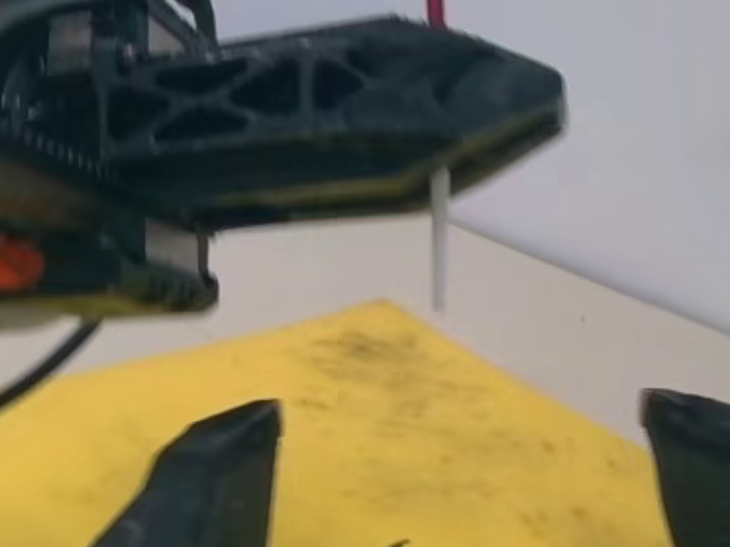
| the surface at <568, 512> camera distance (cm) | 37 |
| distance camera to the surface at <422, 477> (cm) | 39 |
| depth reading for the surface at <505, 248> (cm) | 82 |
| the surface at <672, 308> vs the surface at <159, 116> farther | surface at <672, 308> |
